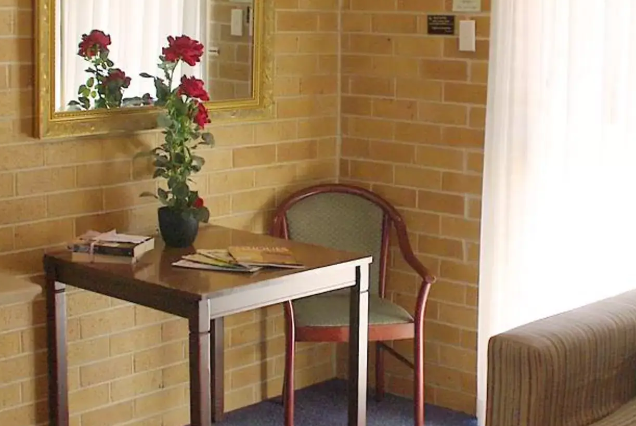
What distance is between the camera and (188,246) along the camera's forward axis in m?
4.12

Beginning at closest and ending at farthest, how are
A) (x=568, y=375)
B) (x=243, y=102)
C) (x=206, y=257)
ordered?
1. (x=568, y=375)
2. (x=206, y=257)
3. (x=243, y=102)

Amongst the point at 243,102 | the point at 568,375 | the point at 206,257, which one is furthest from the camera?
the point at 243,102

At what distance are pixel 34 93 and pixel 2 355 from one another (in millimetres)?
868

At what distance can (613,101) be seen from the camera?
412 centimetres

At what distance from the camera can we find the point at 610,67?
411cm

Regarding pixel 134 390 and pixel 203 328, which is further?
pixel 134 390

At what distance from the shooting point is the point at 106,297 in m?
4.27

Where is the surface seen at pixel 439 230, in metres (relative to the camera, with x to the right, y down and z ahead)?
(0.49, 0.07, 4.75)

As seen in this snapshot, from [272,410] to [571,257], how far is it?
138cm

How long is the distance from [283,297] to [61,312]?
80 cm

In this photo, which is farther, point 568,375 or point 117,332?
point 117,332

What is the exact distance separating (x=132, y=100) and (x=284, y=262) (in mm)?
866

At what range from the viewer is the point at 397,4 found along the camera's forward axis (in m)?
4.77

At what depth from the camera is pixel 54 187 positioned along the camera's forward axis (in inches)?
161

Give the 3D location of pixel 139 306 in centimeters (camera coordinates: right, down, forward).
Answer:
(-62, 32, 422)

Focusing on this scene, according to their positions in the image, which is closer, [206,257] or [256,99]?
[206,257]

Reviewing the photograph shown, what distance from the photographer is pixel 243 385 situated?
4855 mm

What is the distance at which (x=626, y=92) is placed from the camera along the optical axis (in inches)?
161

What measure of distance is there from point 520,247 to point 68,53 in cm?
179

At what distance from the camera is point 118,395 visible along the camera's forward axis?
441 cm

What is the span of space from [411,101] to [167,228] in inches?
48.4

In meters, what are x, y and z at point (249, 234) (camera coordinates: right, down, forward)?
(-0.24, 0.08, 4.29)
